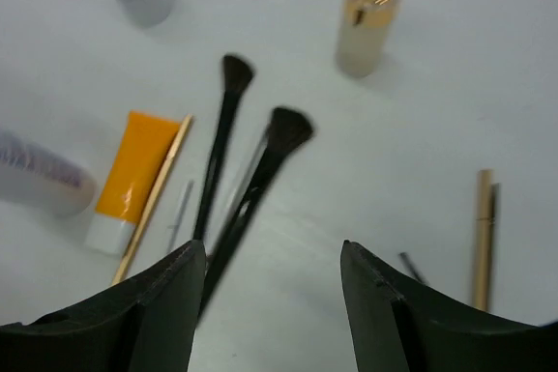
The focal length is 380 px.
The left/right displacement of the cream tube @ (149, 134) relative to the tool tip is 4.1 inches left.
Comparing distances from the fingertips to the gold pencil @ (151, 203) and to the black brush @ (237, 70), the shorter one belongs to the gold pencil.
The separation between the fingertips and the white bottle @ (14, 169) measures 7.6 inches.
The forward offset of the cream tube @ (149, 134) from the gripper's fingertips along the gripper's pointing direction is 6.6 inches.
